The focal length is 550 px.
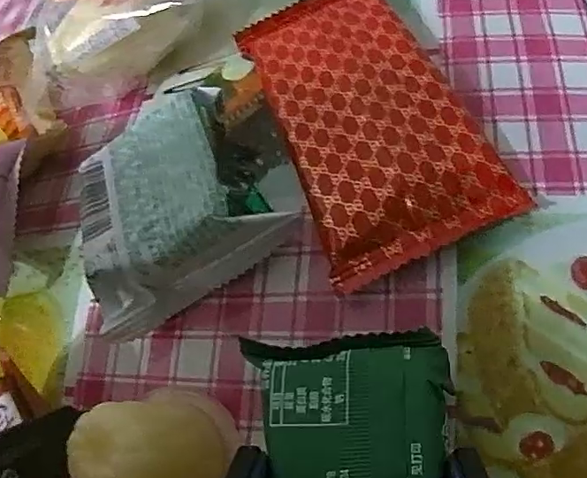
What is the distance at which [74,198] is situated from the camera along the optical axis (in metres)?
0.210

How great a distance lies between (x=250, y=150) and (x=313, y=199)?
0.041 m

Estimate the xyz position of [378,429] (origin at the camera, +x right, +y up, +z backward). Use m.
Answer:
(0.017, -0.039, -0.106)

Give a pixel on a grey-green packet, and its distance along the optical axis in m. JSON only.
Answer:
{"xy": [164, 207], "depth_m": 0.153}

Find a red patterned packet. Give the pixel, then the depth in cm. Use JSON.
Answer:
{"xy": [383, 127], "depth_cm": 15.9}

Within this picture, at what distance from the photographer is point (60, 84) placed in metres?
0.196

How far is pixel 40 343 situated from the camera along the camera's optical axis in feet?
0.607

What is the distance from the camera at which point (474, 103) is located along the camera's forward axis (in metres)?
0.165

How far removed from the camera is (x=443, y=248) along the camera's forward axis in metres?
0.147

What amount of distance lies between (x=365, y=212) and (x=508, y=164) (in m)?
0.046

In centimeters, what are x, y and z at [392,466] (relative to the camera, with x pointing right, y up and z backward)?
(2.0, -4.6, -10.2)

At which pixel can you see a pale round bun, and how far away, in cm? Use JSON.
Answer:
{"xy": [155, 454], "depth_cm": 11.5}

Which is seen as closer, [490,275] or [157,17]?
[490,275]

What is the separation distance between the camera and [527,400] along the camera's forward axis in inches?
4.82

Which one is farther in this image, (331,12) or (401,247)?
(331,12)

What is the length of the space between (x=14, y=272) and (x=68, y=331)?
0.047m

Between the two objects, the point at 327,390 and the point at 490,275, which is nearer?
the point at 327,390

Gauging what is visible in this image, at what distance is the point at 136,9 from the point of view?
0.177 meters

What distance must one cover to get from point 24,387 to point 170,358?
2.00 inches

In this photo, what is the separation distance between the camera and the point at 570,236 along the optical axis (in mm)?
135
